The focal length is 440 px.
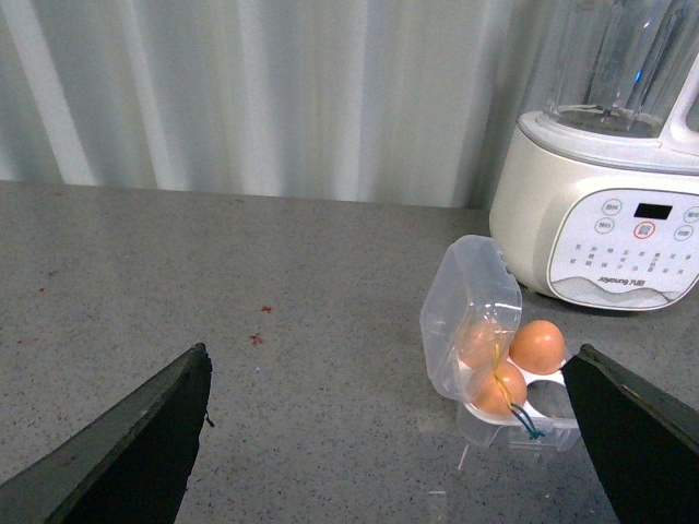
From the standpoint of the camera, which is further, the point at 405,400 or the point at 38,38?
the point at 38,38

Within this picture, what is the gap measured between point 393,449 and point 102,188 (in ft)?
2.13

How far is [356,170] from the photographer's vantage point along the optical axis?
0.69 m

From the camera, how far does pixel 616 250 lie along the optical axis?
42.4 cm

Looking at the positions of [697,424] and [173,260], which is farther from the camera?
[173,260]

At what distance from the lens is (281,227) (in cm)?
62.6

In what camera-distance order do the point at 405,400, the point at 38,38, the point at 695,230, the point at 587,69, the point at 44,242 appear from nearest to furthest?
the point at 405,400
the point at 695,230
the point at 587,69
the point at 44,242
the point at 38,38

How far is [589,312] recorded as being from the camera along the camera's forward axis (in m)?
0.48

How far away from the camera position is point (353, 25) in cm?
58.5

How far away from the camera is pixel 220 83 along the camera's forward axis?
0.64 meters

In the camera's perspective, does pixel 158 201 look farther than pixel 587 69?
Yes

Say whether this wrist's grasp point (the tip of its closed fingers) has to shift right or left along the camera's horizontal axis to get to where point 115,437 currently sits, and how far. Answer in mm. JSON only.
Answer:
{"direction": "left", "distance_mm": 46}

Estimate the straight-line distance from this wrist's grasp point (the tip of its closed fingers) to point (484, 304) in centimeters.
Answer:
19.1

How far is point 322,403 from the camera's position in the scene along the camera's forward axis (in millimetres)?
359

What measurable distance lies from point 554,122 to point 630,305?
0.21 m

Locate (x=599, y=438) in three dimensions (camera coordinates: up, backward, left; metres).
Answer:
(-0.035, -0.089, -0.051)

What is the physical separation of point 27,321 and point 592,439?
1.644 feet

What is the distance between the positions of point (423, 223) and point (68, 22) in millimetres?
573

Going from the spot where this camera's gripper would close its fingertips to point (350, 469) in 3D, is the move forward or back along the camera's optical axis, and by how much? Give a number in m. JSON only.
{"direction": "forward", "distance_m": 0.209}

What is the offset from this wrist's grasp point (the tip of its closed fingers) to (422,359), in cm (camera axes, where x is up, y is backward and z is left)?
(-6.4, -30.6, -6.0)

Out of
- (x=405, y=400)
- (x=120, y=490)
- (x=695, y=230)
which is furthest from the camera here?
(x=695, y=230)

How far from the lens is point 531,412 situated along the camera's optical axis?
0.31 m

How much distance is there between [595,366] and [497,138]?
24.93 inches

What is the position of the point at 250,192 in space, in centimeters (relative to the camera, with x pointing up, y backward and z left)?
(12.5, -71.9, 16.2)

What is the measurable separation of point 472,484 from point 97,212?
0.62 meters

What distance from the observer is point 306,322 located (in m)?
0.45

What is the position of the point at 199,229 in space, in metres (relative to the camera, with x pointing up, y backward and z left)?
(0.054, -0.606, 0.208)
